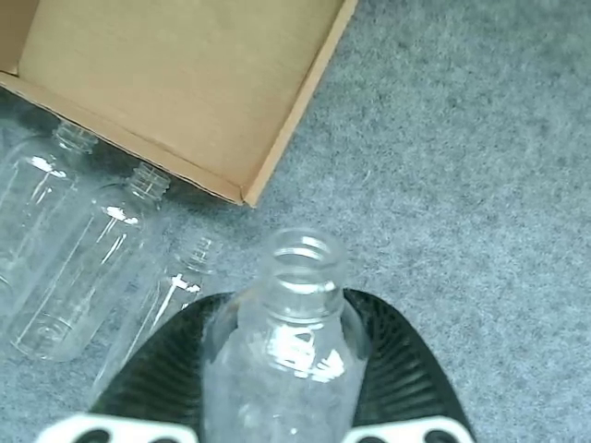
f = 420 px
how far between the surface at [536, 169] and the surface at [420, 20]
10.9 centimeters.
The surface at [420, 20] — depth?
22.9 centimeters.
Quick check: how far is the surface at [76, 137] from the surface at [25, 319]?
11.5 centimeters.
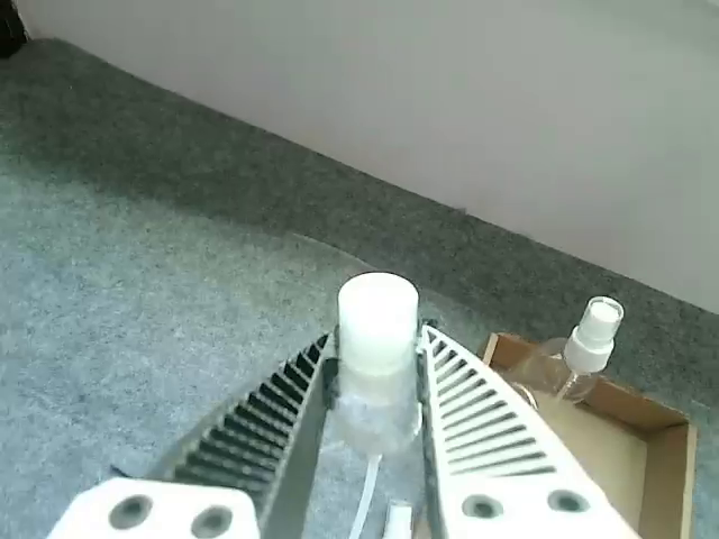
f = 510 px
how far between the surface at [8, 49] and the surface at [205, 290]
33.5 centimeters.
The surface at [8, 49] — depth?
49.5 centimeters.
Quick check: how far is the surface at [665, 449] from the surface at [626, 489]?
4.0 centimeters.
